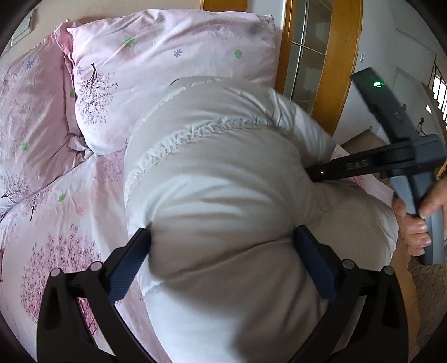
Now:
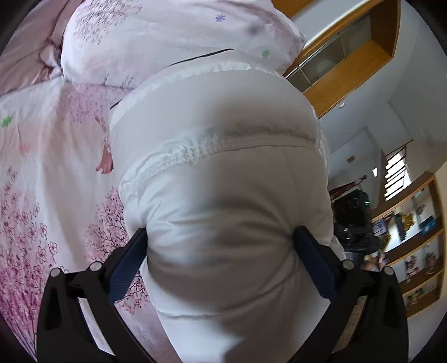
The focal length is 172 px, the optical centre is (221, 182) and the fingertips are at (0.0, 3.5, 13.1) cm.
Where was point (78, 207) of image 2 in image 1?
[122, 234]
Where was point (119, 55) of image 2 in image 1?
[124, 121]
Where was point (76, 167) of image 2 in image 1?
[118, 210]
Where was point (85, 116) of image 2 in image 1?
[119, 175]
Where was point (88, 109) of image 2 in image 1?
[120, 169]
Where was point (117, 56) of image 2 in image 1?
[124, 123]
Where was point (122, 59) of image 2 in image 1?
[129, 124]
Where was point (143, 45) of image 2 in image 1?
[136, 106]
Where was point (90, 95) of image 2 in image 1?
[119, 159]
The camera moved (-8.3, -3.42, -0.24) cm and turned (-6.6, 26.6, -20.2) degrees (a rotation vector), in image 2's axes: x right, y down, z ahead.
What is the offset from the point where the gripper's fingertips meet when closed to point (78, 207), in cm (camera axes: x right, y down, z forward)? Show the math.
In image 1: (122, 234)
Lens distortion: large, but it mostly cancels out here
With the camera's turn undone = (122, 234) rotated by (6.6, -26.6, 20.2) degrees = (-52, 160)
Parallax in x = -52 - 78 = -130 px
Pixels from centre = -52 - 221 = -273 px
Depth = (focal length × move right - pixels from centre × move ahead) / parallax = (172 × (-8.3) - (-273) × (-0.24)) / (-130) = (-1427.6 - 65.52) / (-130) = -1493.12 / (-130) = 11.5 cm
Right of the camera ≈ -12.9 cm
Down from the camera ≈ 2.3 cm
Offset = (right, down, depth) - fingertips = (-12.9, 2.3, 11.5) - (0.0, 3.5, 13.1) = (-12.9, -1.2, -1.6) cm
Would the fingertips close on that exact spot? no
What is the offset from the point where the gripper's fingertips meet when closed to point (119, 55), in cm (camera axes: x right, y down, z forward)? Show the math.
In image 1: (124, 121)
Lens distortion: too large to triangulate
Estimated depth ≈ 16.5 cm
Right of the camera ≈ -14.8 cm
Down from the camera ≈ -18.7 cm
Offset = (right, down, depth) - fingertips = (-14.8, -18.7, 16.5) - (0.0, 3.5, 13.1) = (-14.8, -22.2, 3.4) cm
Would the fingertips close on that exact spot? no
